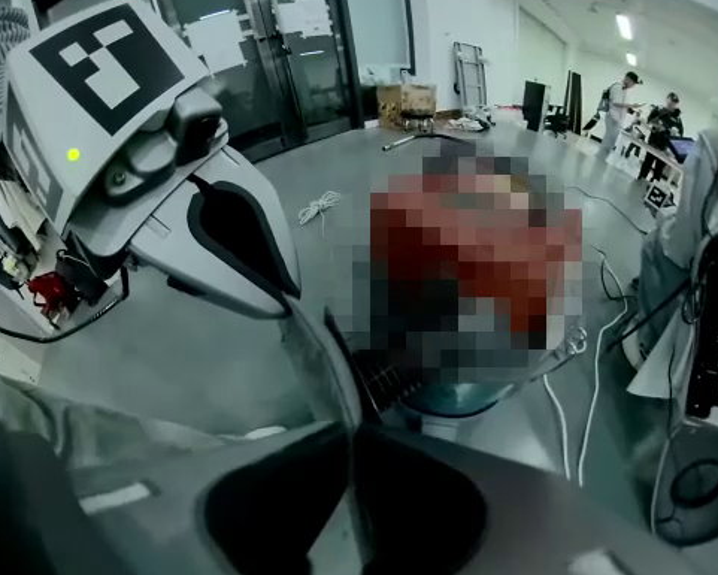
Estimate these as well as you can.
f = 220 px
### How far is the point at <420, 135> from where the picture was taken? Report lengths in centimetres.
Roughly 203.0 centimetres from the viewpoint.

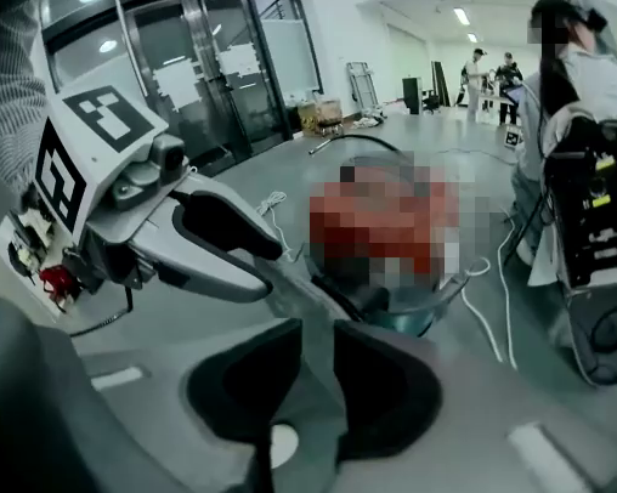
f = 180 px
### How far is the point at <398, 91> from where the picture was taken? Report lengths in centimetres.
Roughly 332.1 centimetres from the viewpoint.

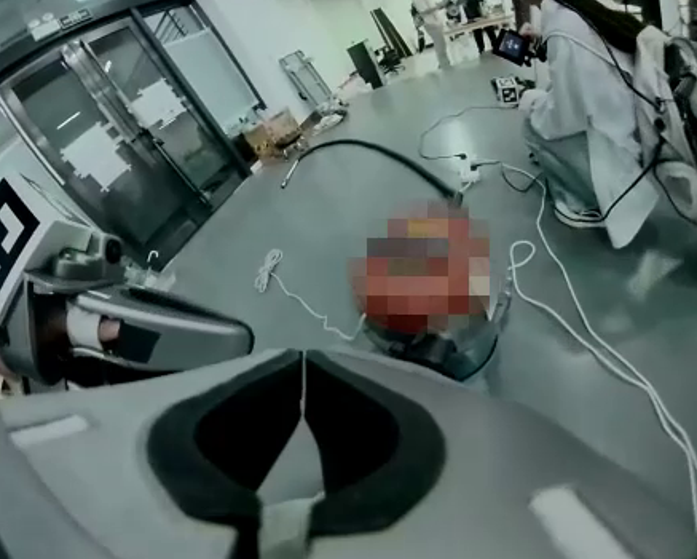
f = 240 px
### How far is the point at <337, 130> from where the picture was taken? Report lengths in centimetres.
Roughly 245.7 centimetres from the viewpoint.

